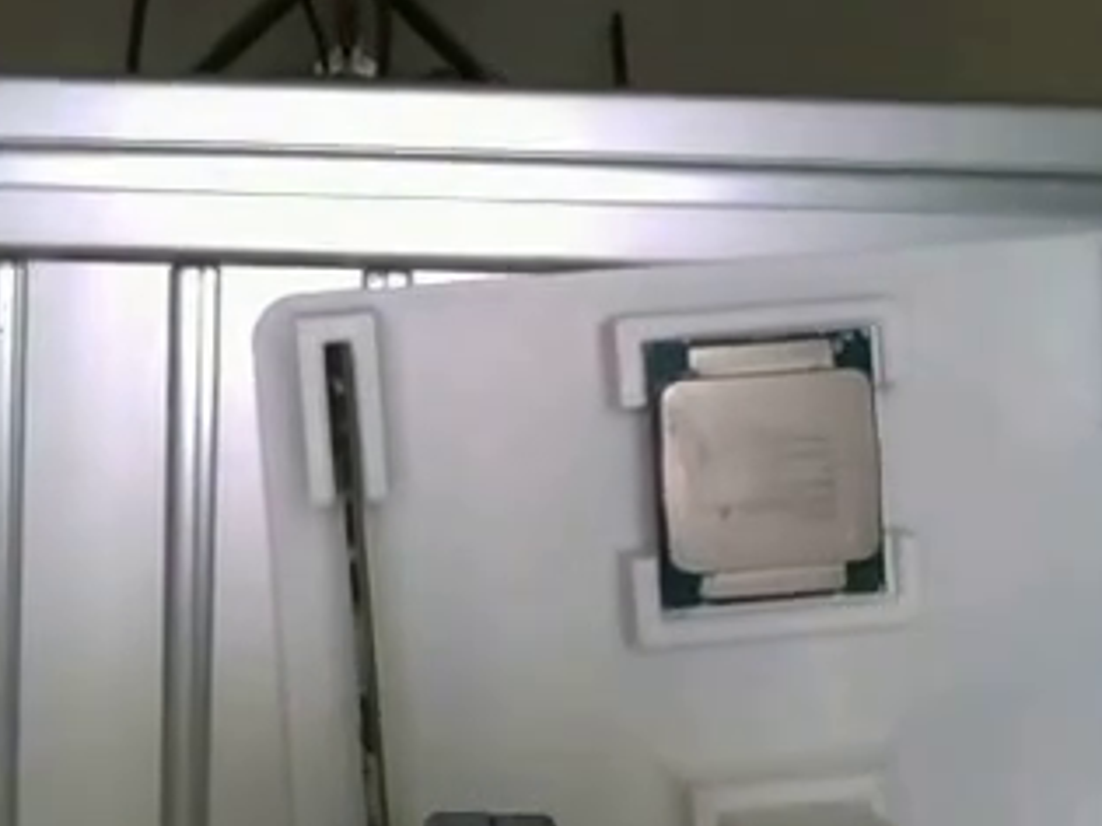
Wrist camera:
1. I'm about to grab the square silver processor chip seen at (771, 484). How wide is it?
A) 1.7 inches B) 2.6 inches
A) 1.7 inches
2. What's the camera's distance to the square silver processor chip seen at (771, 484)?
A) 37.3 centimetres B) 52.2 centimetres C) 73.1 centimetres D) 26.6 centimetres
D) 26.6 centimetres
